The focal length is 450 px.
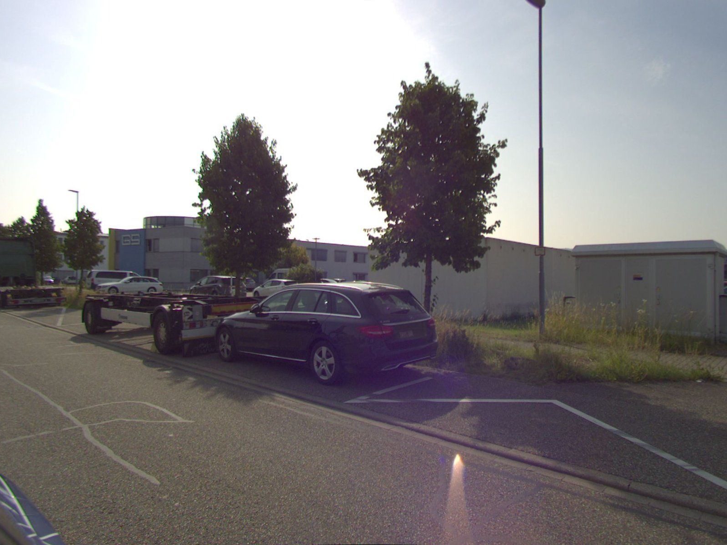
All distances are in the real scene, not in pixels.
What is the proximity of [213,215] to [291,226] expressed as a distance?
2.34 metres

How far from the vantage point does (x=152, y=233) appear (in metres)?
52.0

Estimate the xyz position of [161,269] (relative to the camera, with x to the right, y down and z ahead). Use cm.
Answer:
(-2254, -37, 5108)

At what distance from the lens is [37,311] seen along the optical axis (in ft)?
72.3

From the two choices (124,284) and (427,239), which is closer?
(427,239)

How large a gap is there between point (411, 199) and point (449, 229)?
1.50 metres

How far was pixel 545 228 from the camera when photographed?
1071cm

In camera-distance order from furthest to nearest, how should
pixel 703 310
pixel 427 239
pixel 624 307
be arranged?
pixel 624 307 → pixel 703 310 → pixel 427 239

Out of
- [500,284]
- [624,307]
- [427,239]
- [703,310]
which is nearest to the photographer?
[427,239]

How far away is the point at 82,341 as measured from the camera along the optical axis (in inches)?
477

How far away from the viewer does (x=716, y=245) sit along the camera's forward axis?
31.3ft

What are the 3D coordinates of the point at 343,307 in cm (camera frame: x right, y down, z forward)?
(-31, 52, 695)

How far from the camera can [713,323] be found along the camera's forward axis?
31.5 ft

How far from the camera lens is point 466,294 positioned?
1680cm

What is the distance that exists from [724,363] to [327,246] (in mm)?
63278

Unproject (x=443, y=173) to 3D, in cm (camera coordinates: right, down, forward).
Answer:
(145, -173, 815)

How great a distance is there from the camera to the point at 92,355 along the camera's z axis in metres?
9.69

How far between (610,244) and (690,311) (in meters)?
2.22

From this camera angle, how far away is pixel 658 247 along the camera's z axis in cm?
1028

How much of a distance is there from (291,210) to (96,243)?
1600cm

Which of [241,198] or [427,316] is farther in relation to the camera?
[241,198]

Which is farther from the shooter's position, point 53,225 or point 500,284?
point 53,225

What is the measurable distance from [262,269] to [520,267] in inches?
413
